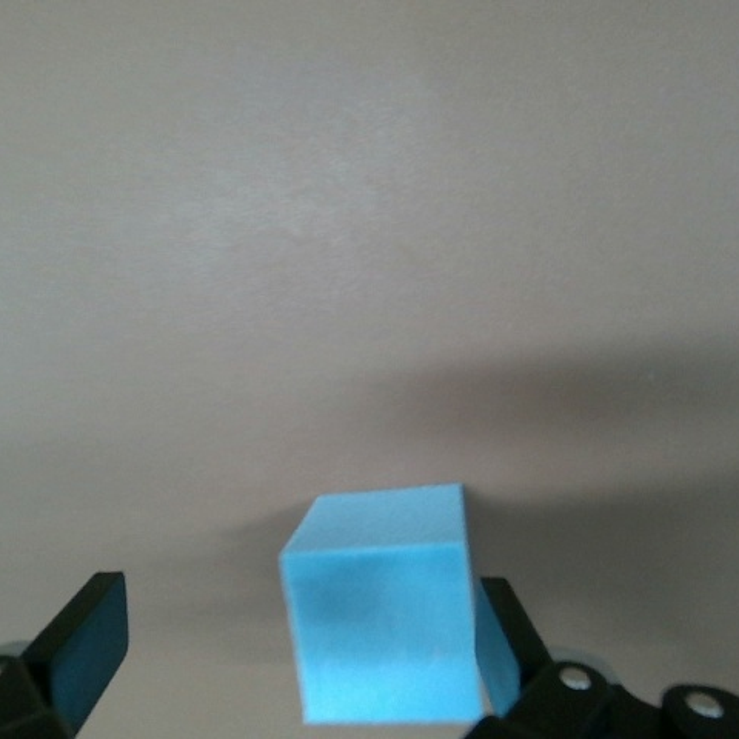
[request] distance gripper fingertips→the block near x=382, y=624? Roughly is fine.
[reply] 3 centimeters.
